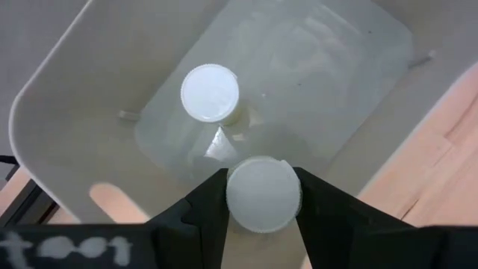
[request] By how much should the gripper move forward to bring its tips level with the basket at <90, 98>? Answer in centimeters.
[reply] 2.5
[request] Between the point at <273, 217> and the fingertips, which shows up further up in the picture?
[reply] the fingertips
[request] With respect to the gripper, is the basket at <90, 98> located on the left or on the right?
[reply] left
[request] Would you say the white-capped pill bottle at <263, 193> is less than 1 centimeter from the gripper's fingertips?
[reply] nope
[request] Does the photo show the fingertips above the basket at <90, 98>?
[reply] nope
